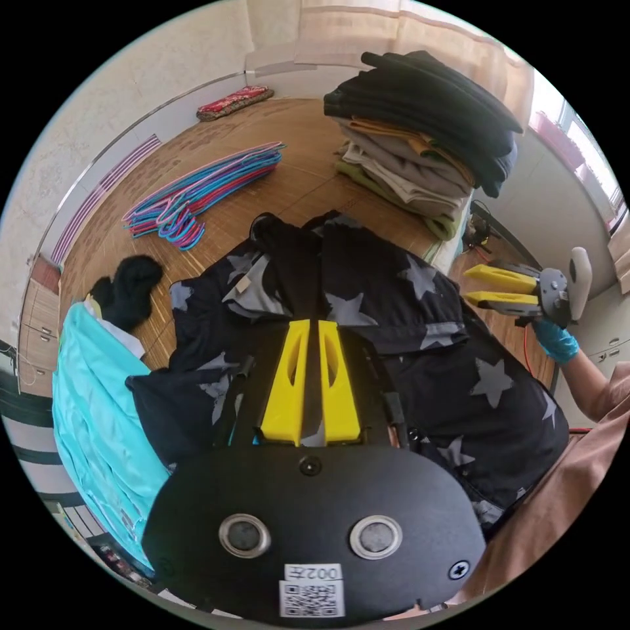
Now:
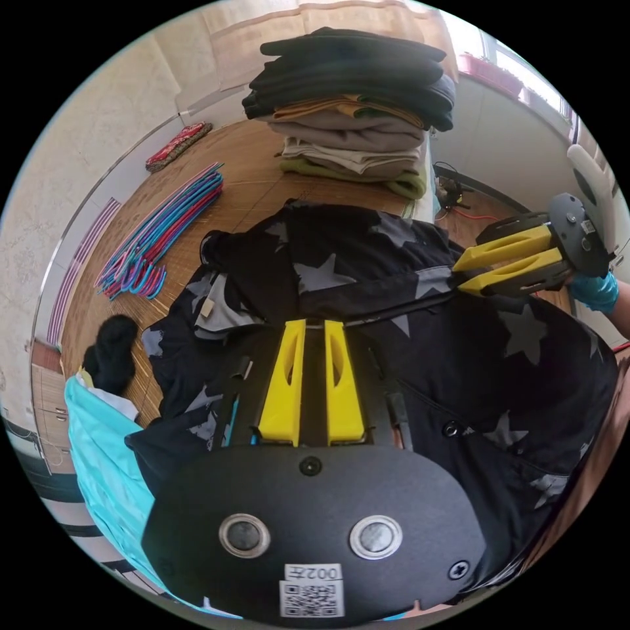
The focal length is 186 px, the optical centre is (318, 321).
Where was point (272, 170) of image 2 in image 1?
[327, 166]
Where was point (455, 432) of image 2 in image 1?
[415, 438]
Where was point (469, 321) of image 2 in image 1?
[450, 355]
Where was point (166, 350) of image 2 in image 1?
[192, 307]
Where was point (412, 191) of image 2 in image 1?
[443, 233]
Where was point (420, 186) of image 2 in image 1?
[451, 231]
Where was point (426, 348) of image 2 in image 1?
[412, 365]
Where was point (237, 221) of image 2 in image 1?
[284, 205]
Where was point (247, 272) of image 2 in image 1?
[289, 260]
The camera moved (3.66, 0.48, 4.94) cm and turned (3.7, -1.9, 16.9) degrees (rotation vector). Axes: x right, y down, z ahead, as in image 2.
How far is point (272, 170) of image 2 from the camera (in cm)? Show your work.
In image 1: (327, 166)
Lens distortion: too large to triangulate
Depth ≈ 37.1 cm
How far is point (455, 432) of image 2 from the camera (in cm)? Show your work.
In image 1: (415, 438)
Lens distortion: too large to triangulate
Depth ≈ 14.0 cm
